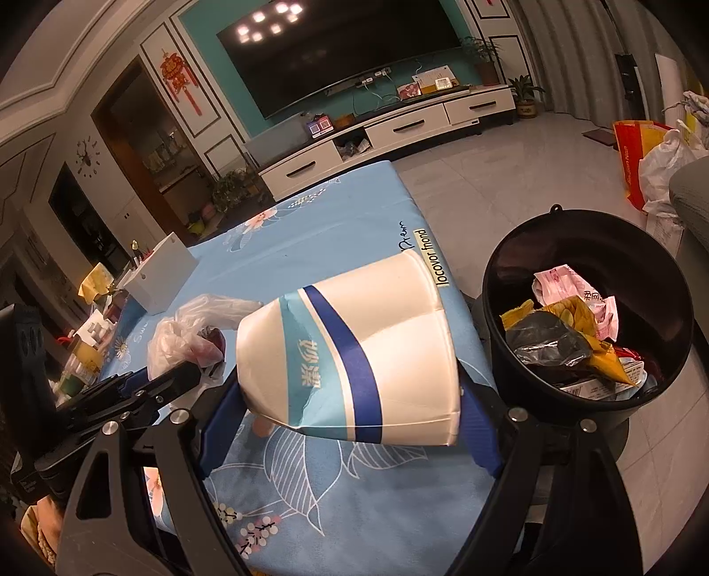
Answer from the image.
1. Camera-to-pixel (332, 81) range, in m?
1.59 m
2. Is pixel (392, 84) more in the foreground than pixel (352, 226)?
no
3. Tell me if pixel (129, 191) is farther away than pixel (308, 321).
yes
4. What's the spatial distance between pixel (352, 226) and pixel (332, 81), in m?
1.86 m
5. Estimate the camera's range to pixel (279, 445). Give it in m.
0.20 m
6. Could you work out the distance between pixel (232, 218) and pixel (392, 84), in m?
1.59 m
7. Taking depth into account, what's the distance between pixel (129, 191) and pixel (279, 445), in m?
3.11 m
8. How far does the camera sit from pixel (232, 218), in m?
1.83 m
